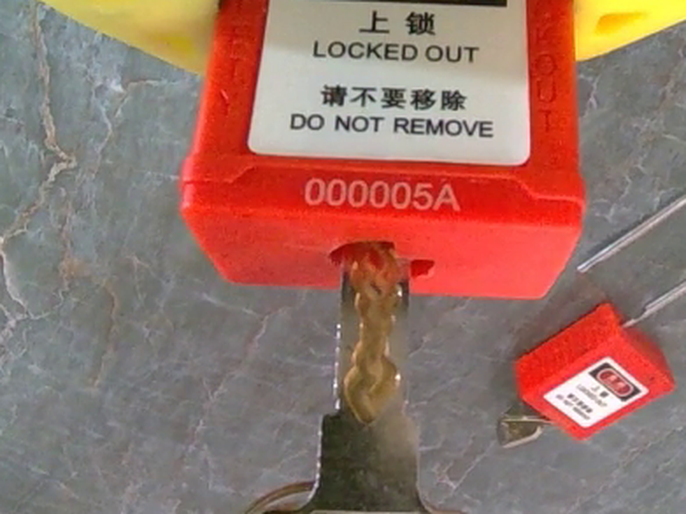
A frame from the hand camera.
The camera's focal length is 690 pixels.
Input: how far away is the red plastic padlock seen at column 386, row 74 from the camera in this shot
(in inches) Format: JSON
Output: {"answer_in": 2.7}
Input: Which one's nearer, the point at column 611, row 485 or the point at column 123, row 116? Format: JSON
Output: {"answer": "point at column 123, row 116"}
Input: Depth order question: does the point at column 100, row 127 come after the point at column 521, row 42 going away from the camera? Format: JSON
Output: {"answer": true}
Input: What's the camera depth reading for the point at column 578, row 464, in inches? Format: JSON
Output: {"answer_in": 12.1}
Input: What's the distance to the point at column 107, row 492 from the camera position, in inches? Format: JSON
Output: {"answer_in": 13.9}
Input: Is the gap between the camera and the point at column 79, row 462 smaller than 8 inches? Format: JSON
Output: {"answer": false}
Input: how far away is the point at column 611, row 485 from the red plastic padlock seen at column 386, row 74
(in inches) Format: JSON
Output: {"answer_in": 12.0}
